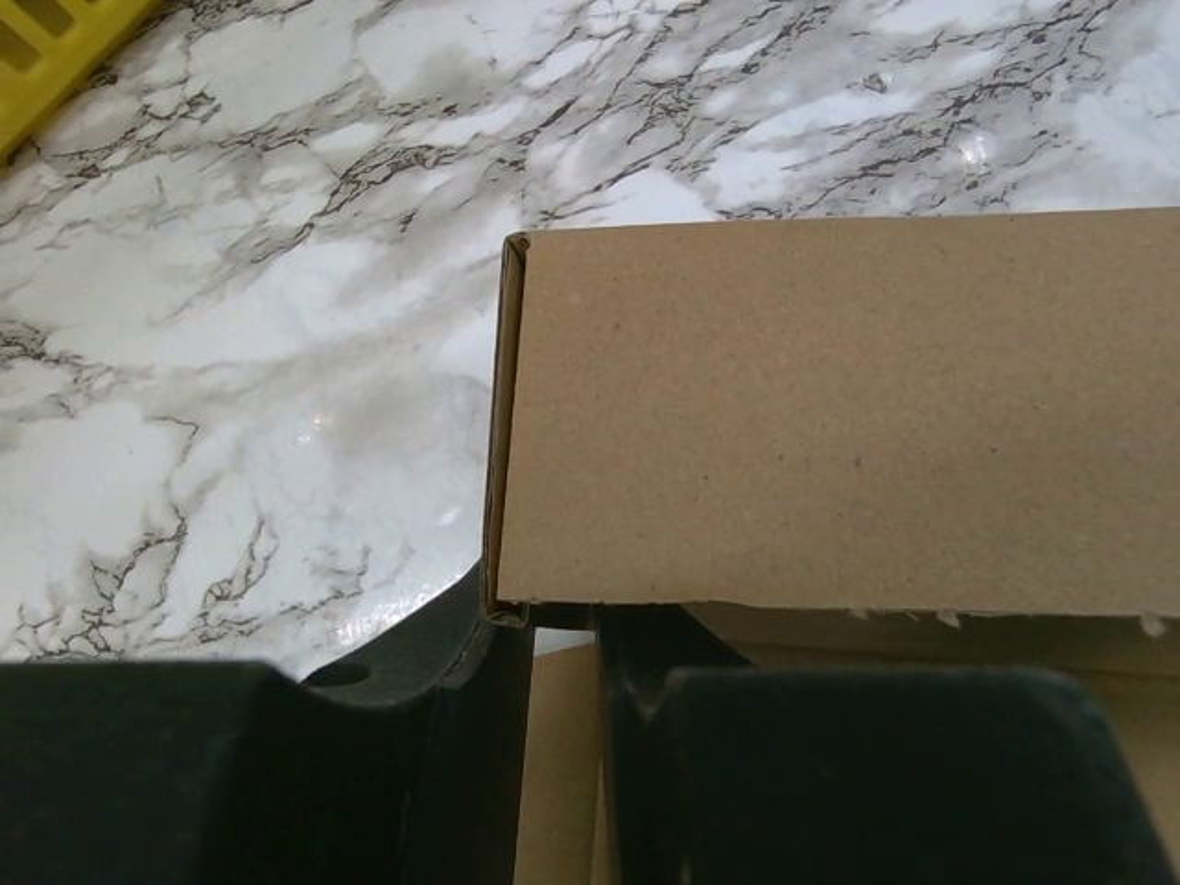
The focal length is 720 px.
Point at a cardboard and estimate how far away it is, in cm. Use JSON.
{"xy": [830, 413], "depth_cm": 8.6}
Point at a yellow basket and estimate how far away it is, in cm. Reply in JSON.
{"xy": [50, 37], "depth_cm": 21.1}
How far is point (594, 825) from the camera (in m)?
0.160
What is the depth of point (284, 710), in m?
0.037
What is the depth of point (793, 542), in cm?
8.2
